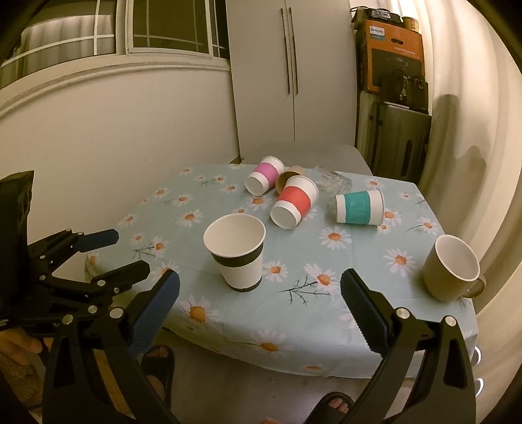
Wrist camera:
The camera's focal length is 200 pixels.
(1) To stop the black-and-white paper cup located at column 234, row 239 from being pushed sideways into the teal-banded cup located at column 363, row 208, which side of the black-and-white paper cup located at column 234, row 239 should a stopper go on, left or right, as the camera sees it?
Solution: Right
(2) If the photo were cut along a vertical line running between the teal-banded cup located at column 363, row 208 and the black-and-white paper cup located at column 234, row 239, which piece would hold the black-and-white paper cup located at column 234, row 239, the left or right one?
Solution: Left
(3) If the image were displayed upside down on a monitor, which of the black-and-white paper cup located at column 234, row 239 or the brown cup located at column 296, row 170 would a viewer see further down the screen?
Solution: The brown cup
